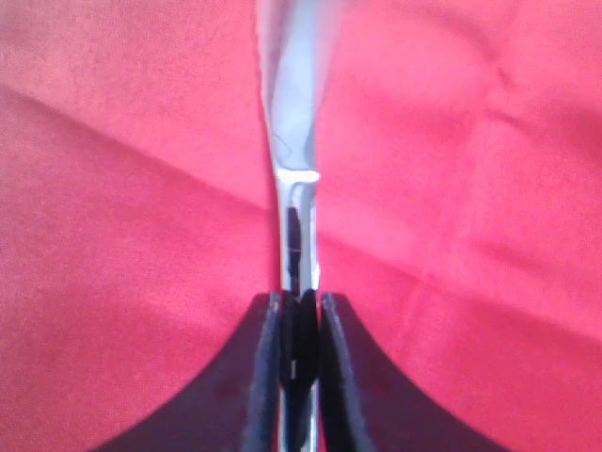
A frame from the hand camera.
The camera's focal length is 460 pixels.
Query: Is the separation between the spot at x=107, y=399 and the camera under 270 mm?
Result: yes
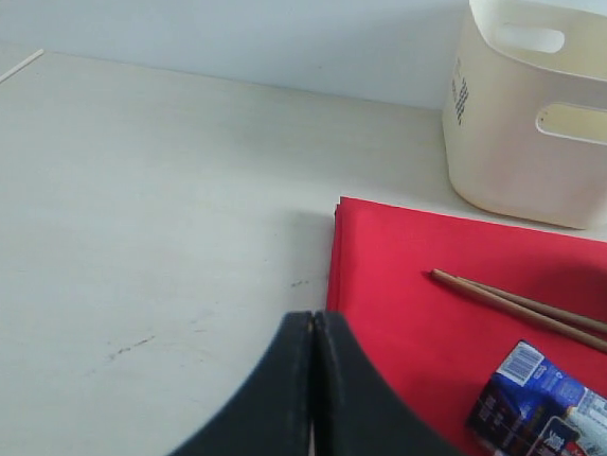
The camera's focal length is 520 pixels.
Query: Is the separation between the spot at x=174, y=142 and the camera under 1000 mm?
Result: yes
